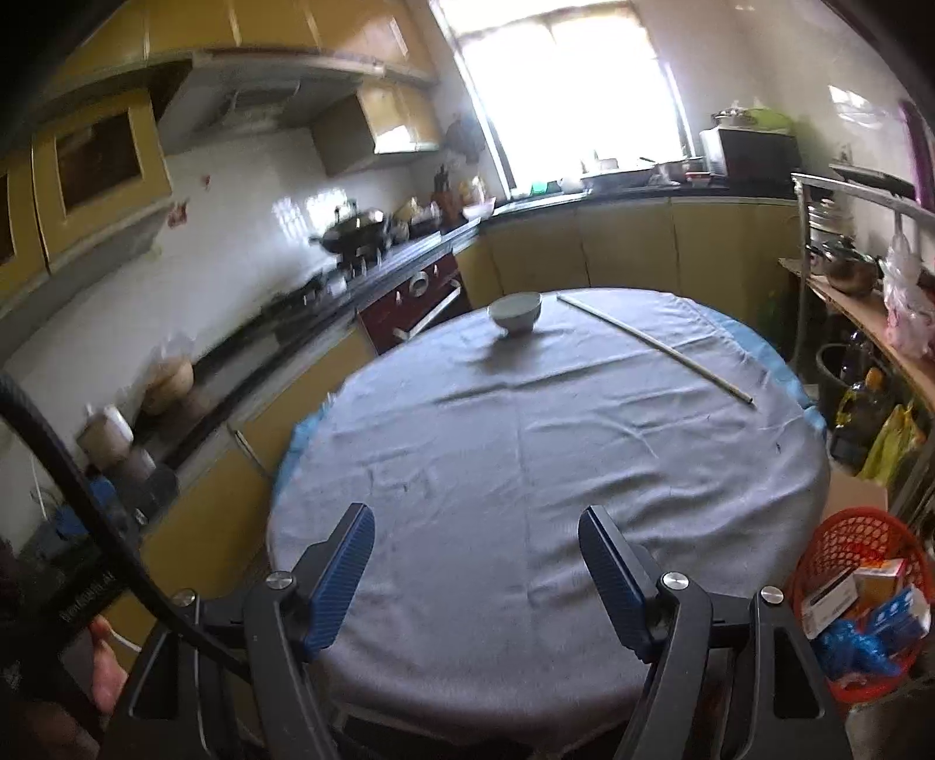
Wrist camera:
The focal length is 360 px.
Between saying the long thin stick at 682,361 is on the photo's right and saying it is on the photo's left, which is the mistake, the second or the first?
the second

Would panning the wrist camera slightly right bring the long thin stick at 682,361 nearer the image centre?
yes

